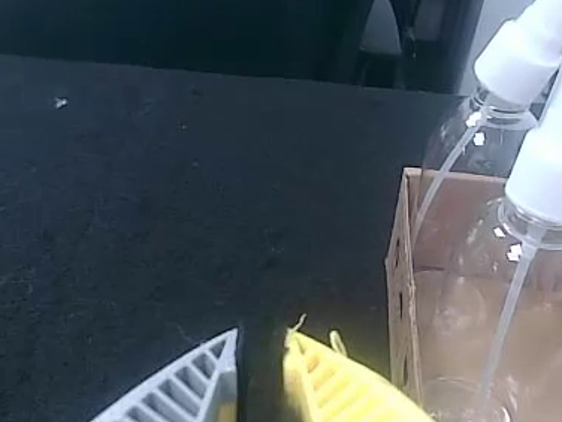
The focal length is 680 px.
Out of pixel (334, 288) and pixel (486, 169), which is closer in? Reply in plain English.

It looks like pixel (486, 169) is nearer.

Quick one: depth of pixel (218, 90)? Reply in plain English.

Around 416 millimeters.

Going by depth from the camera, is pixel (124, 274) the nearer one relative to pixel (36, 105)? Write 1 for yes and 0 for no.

1

